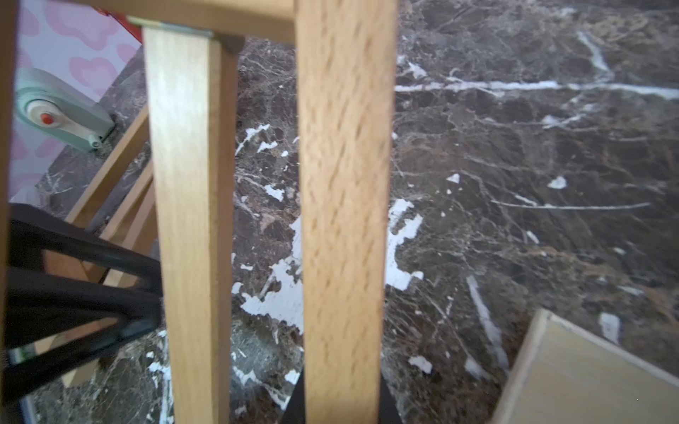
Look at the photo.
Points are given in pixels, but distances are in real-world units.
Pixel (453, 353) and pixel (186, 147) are 14.7 centimeters apart.
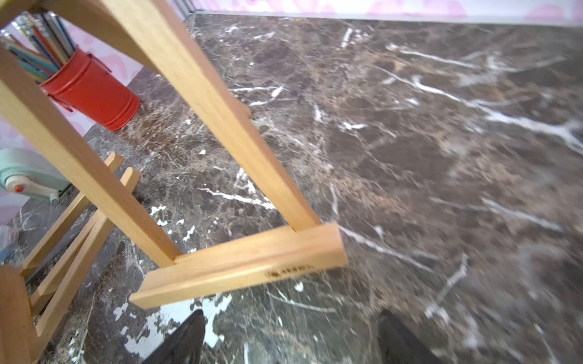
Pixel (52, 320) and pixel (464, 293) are 44.5 centimeters apart.
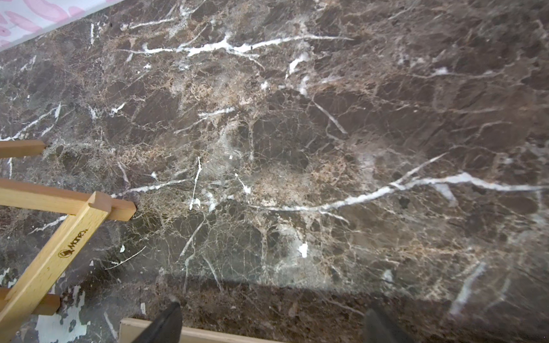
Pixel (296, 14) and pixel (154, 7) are 22.0 centimeters apart.
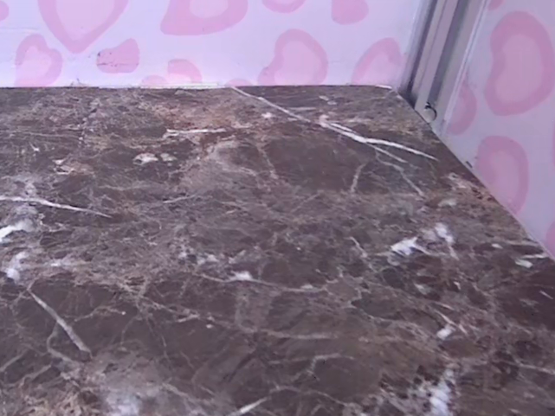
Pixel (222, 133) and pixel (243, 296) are 14.6 centimeters apart.
